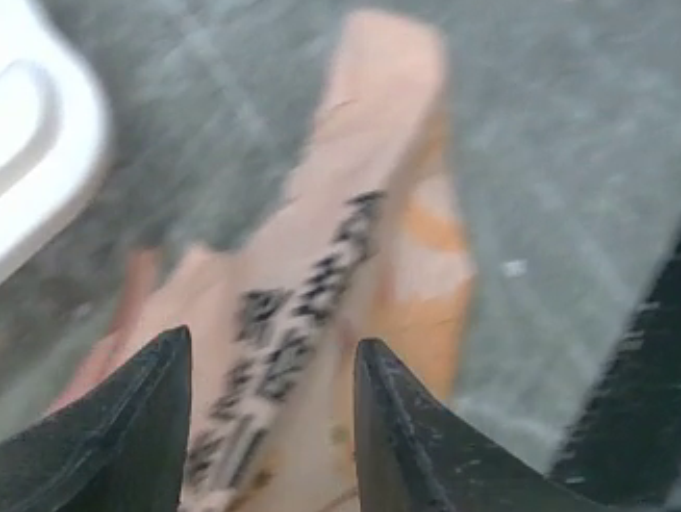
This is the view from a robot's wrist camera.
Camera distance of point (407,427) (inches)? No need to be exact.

It's about 4 in away.

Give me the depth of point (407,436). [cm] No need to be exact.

10 cm or so.

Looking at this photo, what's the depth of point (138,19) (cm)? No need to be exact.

That's 49 cm.

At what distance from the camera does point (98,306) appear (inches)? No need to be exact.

It's roughly 17 in from the lens.

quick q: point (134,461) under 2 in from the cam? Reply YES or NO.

NO.

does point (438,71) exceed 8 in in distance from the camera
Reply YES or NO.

YES.

